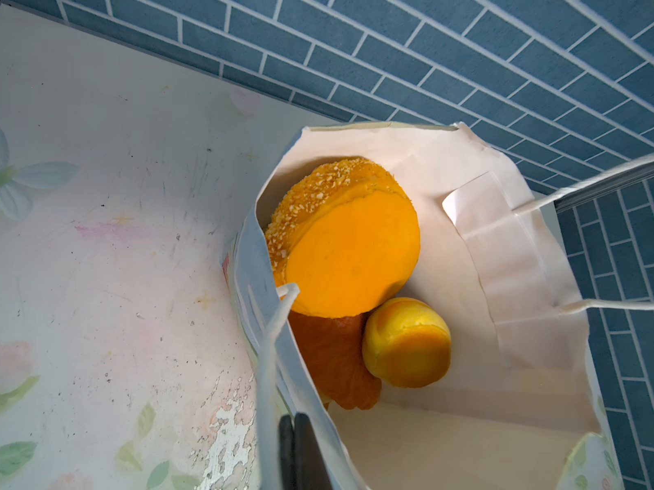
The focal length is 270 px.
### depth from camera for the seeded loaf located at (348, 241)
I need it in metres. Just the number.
0.146

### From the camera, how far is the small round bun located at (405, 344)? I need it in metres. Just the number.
0.178

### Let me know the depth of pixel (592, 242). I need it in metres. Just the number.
0.773

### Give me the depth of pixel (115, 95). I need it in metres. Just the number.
0.362

